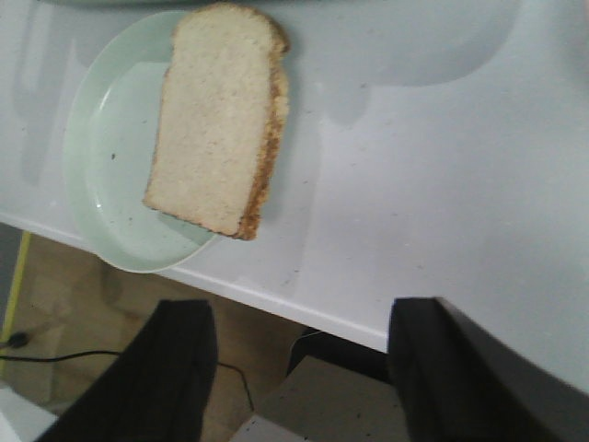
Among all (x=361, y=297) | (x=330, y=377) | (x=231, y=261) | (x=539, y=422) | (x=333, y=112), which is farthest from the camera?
(x=330, y=377)

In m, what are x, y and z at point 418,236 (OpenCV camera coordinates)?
(0.067, 0.014, 0.240)

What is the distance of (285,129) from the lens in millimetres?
291

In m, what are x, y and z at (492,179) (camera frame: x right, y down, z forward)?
(0.100, -0.016, 0.227)

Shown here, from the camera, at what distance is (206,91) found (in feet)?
0.943

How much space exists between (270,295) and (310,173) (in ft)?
0.260

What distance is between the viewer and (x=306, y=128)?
0.284 m

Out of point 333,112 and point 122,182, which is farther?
point 122,182

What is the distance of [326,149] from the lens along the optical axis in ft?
0.900

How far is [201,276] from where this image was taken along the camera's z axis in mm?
310

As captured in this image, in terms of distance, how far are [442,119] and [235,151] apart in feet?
0.383

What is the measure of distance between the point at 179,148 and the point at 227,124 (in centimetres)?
4.6

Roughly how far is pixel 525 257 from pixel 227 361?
1.184m

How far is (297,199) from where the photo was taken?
0.918 ft

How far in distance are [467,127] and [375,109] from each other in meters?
0.052

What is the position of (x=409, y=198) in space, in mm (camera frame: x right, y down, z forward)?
(64, -6, 245)

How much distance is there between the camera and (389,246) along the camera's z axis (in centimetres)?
24.7

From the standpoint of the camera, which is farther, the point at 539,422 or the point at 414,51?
the point at 414,51

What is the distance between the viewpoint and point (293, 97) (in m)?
0.291

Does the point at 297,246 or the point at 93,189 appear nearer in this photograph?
the point at 297,246

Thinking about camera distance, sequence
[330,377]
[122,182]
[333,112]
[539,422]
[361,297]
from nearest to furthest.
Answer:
[539,422] < [361,297] < [333,112] < [122,182] < [330,377]

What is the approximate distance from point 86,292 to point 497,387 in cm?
166.1

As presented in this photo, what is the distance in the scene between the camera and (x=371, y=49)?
0.879ft
